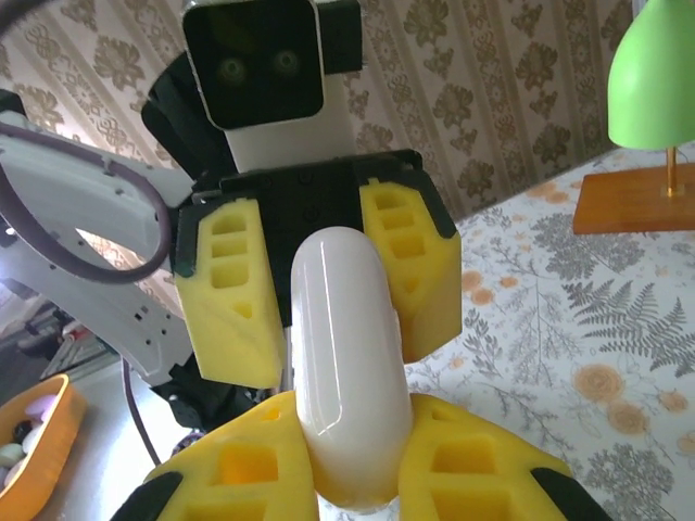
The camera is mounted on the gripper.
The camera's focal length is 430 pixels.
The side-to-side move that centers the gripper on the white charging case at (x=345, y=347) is 2 mm left.
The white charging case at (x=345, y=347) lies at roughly 76 mm from the camera.
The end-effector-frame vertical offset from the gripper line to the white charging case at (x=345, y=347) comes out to 25 mm up.
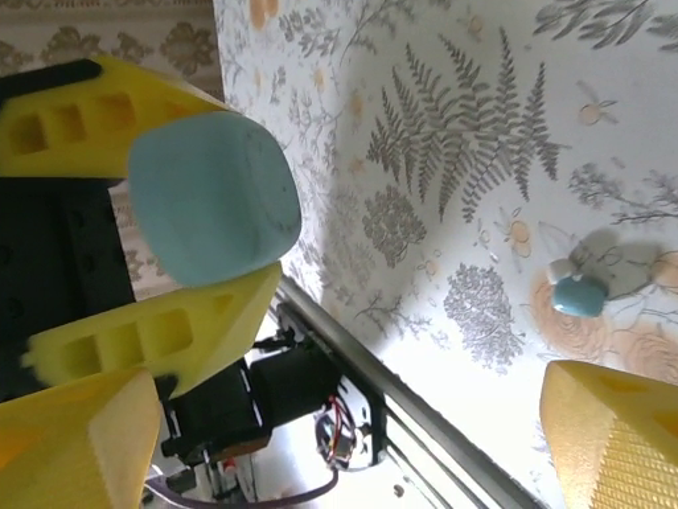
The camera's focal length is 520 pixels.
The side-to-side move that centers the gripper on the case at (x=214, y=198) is 30 mm left.
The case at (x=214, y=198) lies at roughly 115 mm from the camera.
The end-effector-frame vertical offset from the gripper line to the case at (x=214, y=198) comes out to 21 mm up.
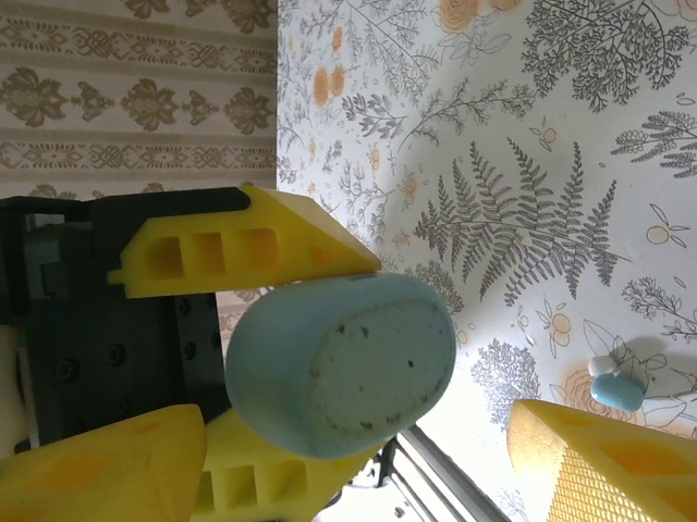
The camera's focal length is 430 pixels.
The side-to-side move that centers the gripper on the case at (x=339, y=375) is 4 mm left.
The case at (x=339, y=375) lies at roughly 88 mm from the camera.
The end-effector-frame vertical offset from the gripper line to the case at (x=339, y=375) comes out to 13 mm up.
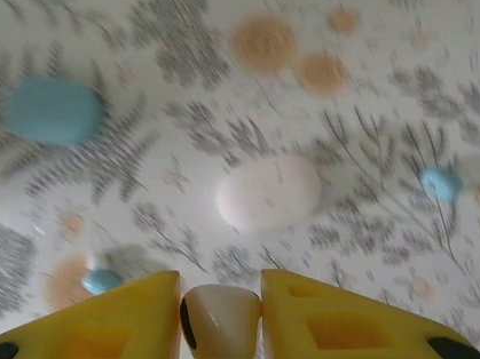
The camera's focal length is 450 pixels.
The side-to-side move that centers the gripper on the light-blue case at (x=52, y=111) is 100 mm left.
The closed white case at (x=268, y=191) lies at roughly 249 mm from the camera.
